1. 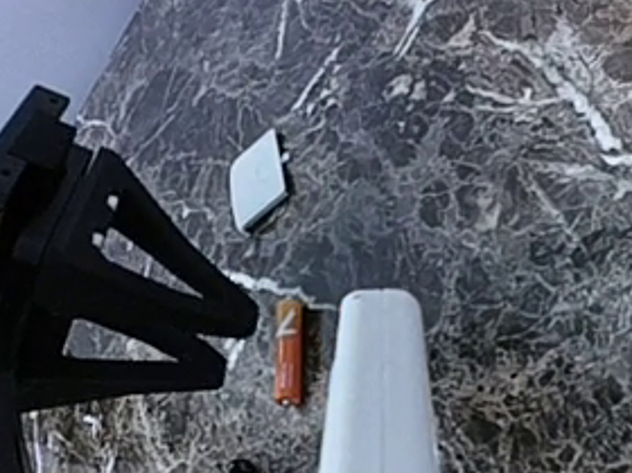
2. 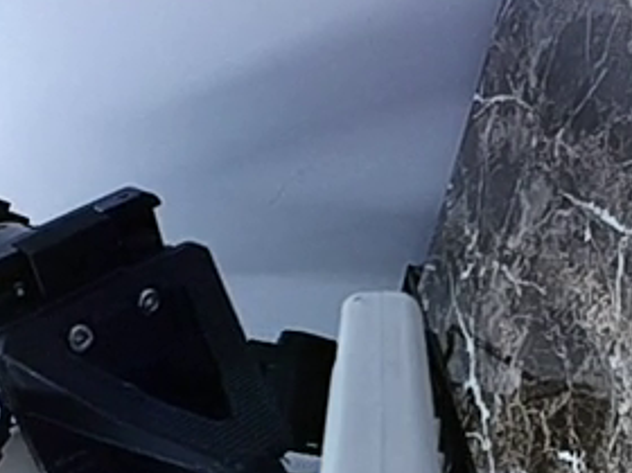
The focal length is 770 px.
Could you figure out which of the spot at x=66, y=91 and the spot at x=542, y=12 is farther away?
the spot at x=66, y=91
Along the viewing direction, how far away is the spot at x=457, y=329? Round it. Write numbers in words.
fifty-seven centimetres
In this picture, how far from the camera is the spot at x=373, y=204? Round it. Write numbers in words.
seventy-four centimetres
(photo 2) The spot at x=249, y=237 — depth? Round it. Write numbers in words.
seventy-five centimetres
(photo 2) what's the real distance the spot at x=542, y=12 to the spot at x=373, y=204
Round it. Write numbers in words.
twenty-seven centimetres
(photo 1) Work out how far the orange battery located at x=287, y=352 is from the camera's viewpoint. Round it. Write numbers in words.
thirty centimetres
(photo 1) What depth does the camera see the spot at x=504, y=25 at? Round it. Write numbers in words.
twenty-eight centimetres
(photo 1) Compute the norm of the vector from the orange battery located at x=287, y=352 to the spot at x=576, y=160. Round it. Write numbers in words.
thirteen centimetres
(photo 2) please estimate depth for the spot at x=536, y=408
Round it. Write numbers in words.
forty centimetres
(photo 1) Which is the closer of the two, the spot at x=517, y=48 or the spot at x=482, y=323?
the spot at x=482, y=323
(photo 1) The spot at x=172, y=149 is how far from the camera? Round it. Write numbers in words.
fifty centimetres
